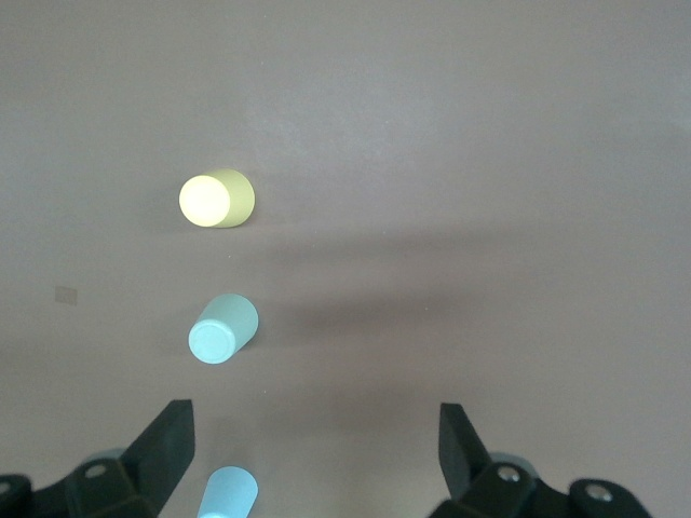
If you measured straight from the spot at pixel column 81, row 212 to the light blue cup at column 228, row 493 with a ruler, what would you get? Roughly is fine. Roughly 42 cm
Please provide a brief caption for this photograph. Three pastel cylinders before a gripper
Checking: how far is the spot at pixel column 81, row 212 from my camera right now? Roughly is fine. Roughly 55 cm
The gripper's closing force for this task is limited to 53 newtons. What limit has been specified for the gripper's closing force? The specified closing force limit is 53 newtons.
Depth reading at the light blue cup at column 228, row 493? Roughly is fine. Roughly 56 cm
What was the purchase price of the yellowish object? The photograph cannot show its price.
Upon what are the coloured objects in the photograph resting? They are resting on a plain grey surface.
